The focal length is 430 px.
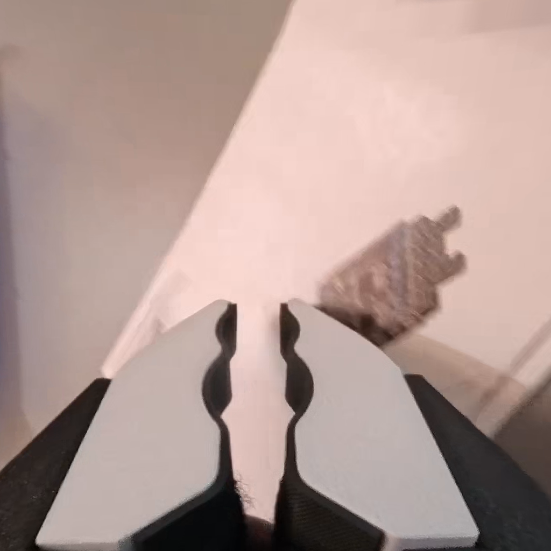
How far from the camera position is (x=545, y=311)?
0.120 metres

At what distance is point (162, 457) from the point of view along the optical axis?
0.072 meters

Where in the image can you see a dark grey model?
(397, 270)

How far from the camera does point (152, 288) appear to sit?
0.604 feet

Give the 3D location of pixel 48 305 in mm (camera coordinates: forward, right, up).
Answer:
(213, -115, -16)

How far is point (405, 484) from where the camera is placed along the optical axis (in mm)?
68

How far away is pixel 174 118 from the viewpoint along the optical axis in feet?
0.625

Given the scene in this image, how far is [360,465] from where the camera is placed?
71 mm

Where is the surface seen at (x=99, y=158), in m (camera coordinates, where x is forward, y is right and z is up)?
(0.209, -0.083, 0.052)

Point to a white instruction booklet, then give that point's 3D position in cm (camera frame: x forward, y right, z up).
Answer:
[386,108], at (14.9, 3.5, 5.2)

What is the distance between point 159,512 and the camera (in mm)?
62

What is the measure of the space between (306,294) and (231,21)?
0.113 metres

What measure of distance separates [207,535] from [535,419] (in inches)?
3.77

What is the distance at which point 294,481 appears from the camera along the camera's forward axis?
0.223ft
